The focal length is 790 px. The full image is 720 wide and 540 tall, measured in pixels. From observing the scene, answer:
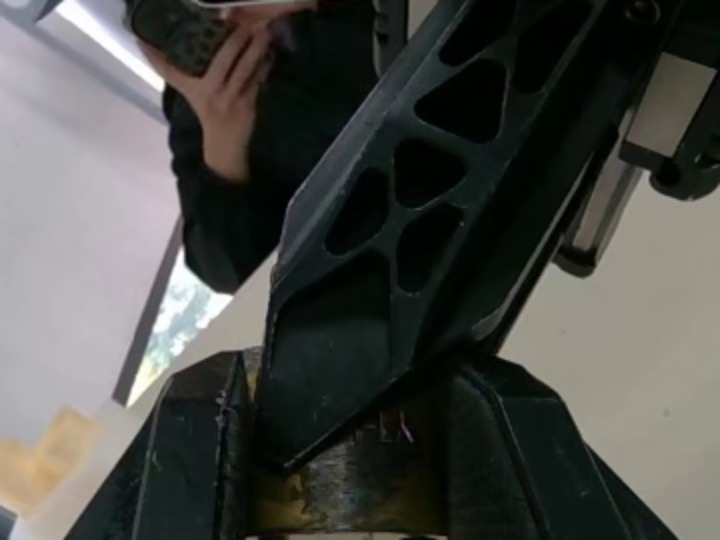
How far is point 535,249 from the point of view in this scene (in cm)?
9.6

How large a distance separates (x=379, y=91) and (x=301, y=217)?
0.020 meters

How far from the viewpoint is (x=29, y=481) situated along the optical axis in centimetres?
62.6

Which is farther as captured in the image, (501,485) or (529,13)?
(529,13)

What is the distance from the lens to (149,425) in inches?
2.96

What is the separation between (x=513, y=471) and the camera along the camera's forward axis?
0.071 meters

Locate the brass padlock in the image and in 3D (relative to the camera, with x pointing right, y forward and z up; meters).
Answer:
[345, 491], at (-0.002, 0.087, -0.025)

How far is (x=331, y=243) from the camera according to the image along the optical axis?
0.095m

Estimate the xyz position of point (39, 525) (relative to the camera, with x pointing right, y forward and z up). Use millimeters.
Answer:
(-270, 626, -216)

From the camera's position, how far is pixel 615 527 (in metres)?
0.067

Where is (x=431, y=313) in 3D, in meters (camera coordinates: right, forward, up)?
(0.008, 0.091, -0.005)

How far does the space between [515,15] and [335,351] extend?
5.1 centimetres

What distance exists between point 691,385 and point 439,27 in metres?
0.196

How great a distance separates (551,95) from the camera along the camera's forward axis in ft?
0.322

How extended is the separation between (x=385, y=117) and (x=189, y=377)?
4.1cm

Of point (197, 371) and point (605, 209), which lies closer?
point (197, 371)

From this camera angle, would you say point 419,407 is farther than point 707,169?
No

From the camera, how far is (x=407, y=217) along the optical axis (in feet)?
0.304
